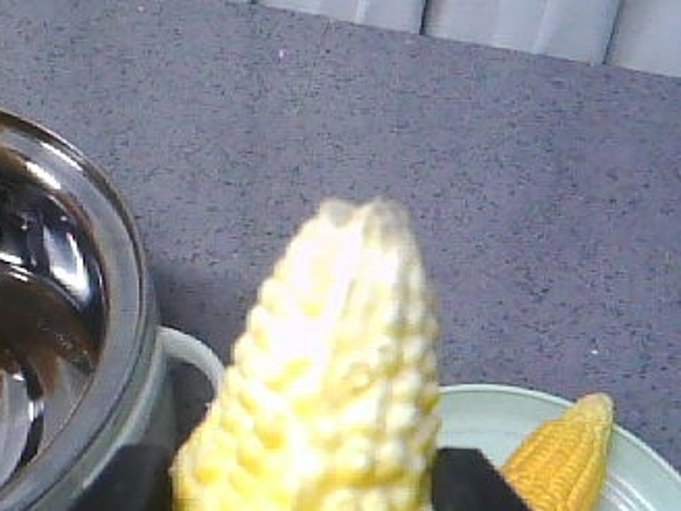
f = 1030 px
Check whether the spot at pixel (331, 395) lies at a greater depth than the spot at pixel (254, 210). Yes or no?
No.
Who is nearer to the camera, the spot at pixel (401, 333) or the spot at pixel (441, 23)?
The spot at pixel (401, 333).
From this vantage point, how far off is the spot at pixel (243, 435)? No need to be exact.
11 cm.
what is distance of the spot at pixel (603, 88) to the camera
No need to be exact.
72 cm.
